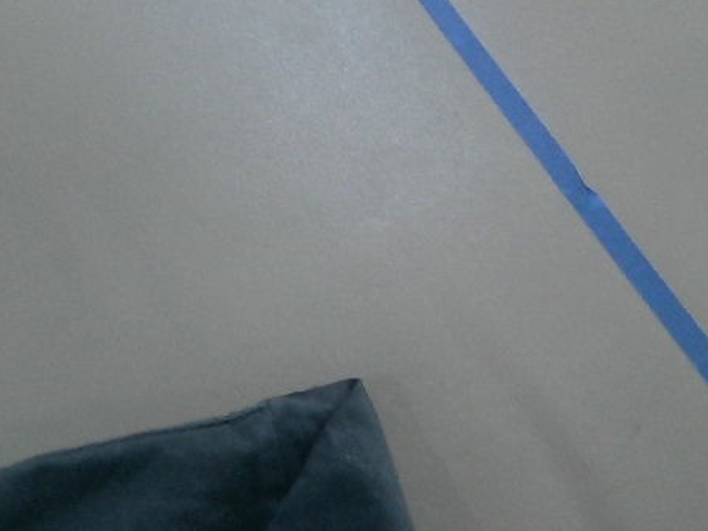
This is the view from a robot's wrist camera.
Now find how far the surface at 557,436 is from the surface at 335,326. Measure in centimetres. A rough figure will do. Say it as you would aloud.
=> nine centimetres
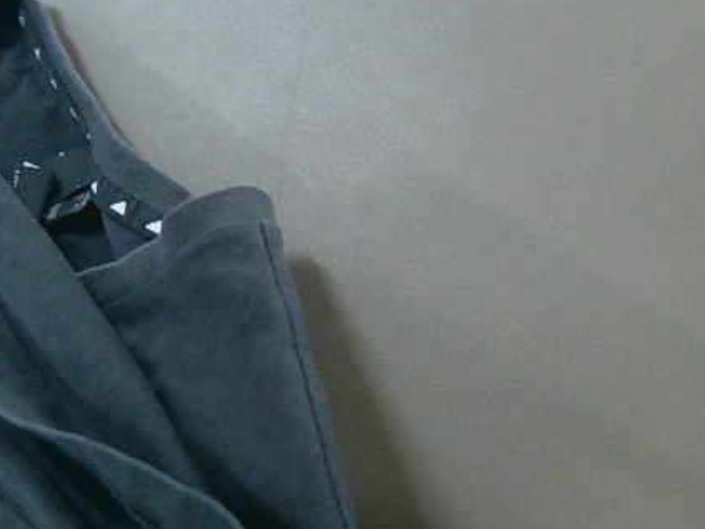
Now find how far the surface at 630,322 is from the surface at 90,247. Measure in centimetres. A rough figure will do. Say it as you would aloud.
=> twenty centimetres
